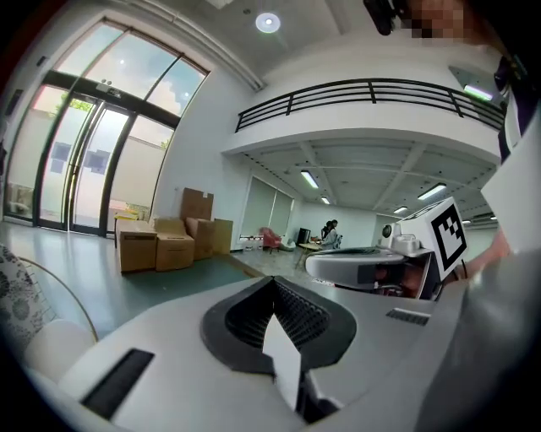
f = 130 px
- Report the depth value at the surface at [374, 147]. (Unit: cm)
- Maybe 167.1 centimetres.
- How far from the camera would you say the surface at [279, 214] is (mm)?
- The camera is 5154 millimetres from the surface at [279, 214].
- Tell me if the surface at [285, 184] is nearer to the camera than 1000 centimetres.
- Yes.
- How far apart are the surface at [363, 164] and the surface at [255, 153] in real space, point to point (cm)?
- Estimated: 254.6 centimetres.
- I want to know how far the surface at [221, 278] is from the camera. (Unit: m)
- Maybe 1.660 metres.
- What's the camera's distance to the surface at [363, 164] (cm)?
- 227.5 centimetres, roughly.
